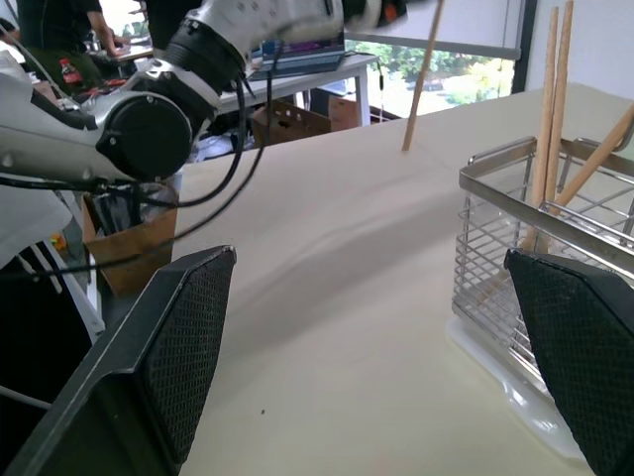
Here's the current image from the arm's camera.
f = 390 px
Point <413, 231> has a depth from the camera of 43.8 cm.
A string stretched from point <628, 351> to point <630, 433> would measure 1.3 cm.
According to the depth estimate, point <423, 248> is 41.2 cm from the camera.
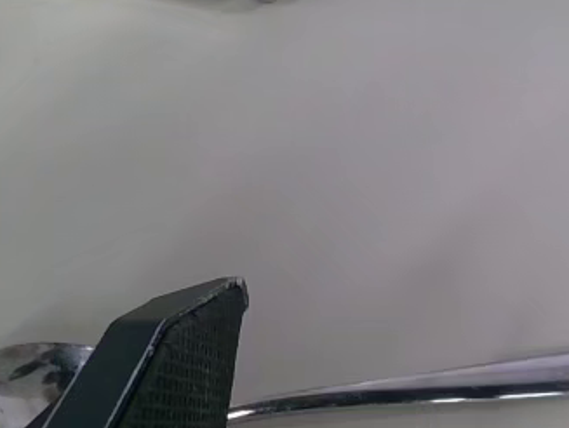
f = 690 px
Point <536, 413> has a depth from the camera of 16.0 cm.
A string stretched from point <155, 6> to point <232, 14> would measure 3.2 cm.
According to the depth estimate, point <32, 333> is 19.1 cm from the camera.
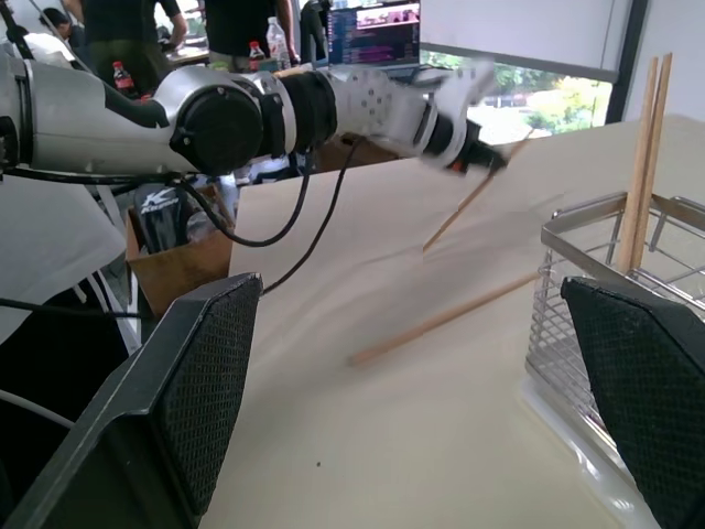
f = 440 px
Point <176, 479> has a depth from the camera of 6.2 cm.
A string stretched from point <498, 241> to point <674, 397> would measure 45.0 cm.
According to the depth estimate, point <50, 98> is 25.6 cm from the camera.
